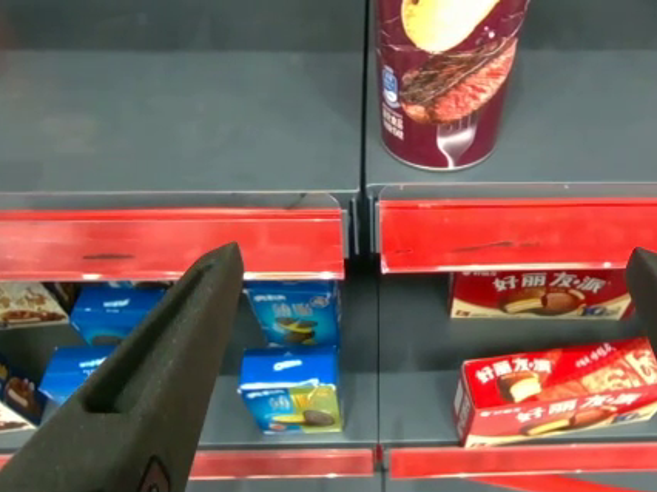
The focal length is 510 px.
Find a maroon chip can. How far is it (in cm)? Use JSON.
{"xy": [446, 39], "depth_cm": 20.8}
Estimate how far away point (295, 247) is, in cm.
25.4
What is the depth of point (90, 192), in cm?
24.7
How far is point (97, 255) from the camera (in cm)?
24.7
